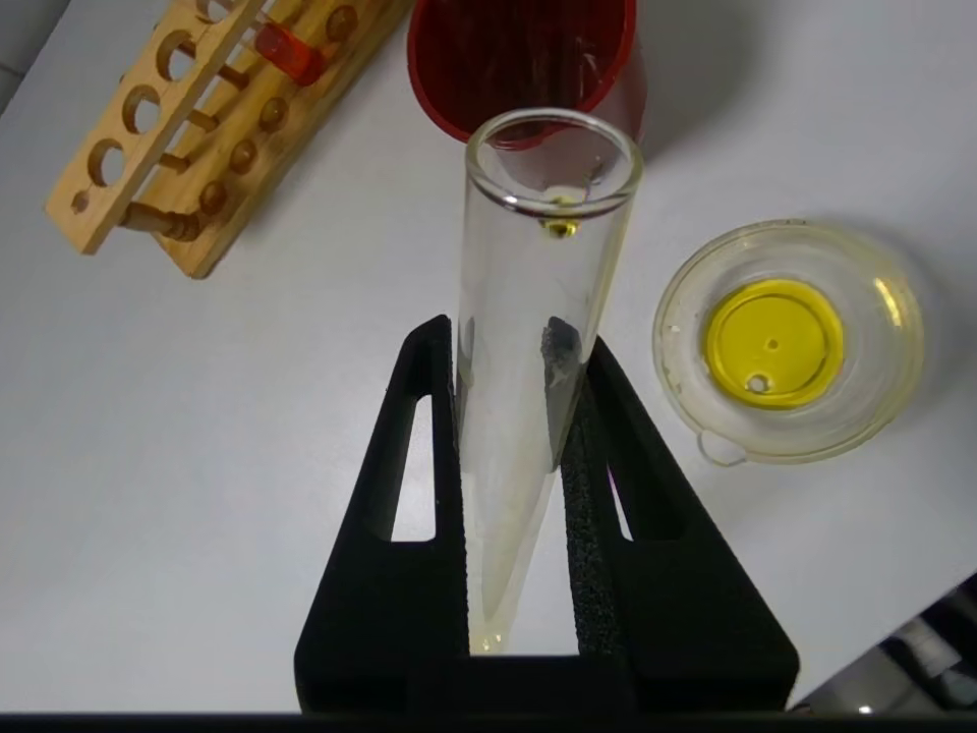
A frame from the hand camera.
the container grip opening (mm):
102
